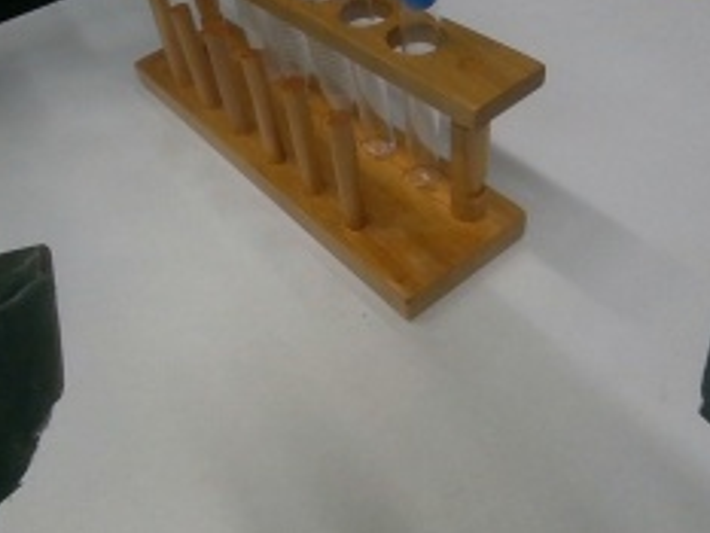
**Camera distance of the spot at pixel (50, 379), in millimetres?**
Approx. 79 millimetres

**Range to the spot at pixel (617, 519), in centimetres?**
Approx. 21.2 centimetres

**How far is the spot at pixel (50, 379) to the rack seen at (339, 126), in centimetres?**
Approx. 17.7 centimetres

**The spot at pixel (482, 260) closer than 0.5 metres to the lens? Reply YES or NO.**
YES

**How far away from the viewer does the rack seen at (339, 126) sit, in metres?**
Approx. 0.240 metres

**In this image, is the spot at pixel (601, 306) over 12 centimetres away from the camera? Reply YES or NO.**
YES

